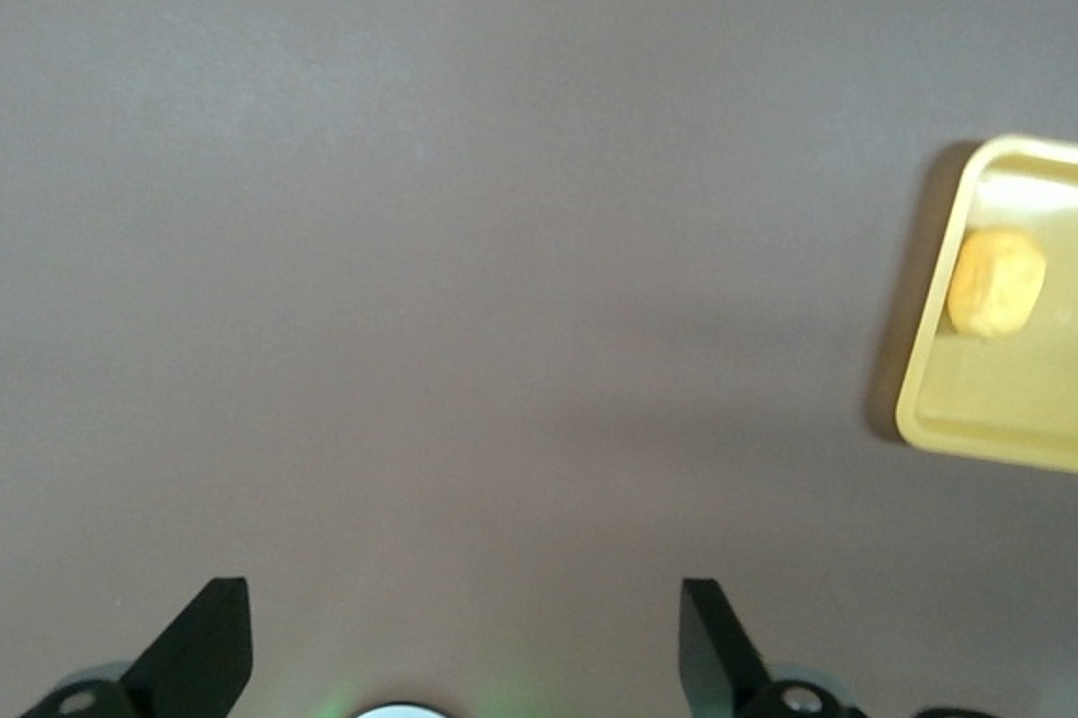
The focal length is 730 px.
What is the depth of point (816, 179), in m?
0.60
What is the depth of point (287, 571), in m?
0.68
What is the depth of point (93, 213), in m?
0.61
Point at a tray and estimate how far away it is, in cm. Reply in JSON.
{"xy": [960, 423], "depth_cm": 64.1}
